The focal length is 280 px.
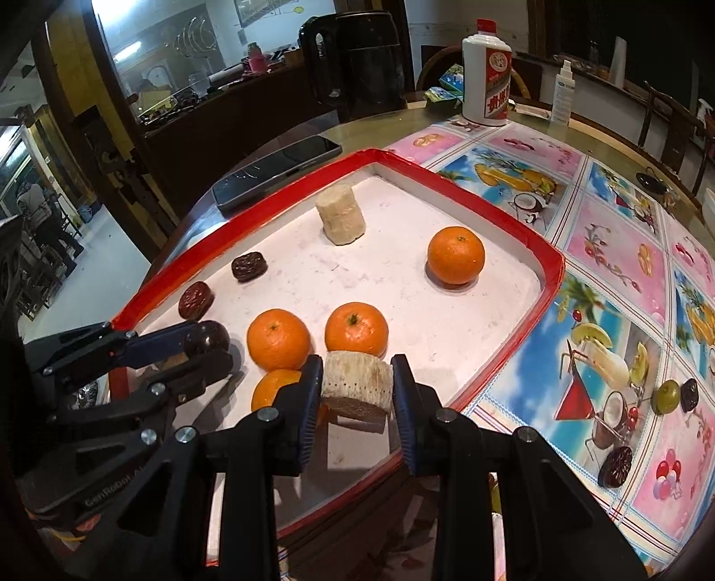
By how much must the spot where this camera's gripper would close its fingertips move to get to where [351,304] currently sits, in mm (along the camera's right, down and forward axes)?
(-3, -31, 15)

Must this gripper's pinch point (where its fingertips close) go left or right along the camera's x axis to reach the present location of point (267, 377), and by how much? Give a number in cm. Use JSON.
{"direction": "left", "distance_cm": 4.4}

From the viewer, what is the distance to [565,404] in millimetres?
116

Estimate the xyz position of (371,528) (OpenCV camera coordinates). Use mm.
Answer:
(8, 117, 100)

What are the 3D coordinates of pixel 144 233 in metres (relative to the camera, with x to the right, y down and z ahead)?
(-0.975, -0.281, 0.978)

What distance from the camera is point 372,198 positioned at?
0.236 metres

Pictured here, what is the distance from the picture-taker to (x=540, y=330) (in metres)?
0.147

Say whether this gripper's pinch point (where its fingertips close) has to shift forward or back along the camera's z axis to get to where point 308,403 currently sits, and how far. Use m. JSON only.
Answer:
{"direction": "back", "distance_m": 0.044}

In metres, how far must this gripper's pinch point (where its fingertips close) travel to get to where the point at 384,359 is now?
0.027

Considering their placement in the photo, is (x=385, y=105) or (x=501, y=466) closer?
(x=501, y=466)

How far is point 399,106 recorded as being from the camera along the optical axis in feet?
1.469

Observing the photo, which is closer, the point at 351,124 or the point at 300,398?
the point at 300,398

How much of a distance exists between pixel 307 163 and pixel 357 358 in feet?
0.865

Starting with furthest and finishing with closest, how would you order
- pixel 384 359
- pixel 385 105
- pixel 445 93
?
pixel 385 105, pixel 445 93, pixel 384 359

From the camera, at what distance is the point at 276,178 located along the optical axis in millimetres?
283

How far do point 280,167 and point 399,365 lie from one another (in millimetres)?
279

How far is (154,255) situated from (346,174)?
1.280 meters

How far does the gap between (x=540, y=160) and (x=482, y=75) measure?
15.4cm

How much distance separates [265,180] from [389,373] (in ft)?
0.861

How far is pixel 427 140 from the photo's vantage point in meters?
0.306

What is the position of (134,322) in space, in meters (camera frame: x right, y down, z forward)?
(-0.191, 0.024, 0.181)

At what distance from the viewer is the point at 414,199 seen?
0.228 m

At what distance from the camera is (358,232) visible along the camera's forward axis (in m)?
0.203

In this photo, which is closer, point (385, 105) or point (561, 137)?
point (561, 137)

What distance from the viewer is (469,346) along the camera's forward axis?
147 millimetres

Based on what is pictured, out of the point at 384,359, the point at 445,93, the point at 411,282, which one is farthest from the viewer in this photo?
the point at 445,93

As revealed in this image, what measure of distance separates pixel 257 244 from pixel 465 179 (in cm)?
21.2
